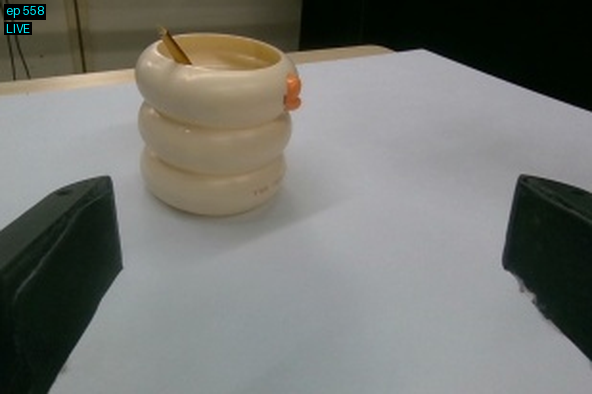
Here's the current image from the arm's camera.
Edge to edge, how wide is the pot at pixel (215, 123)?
~0.095 m
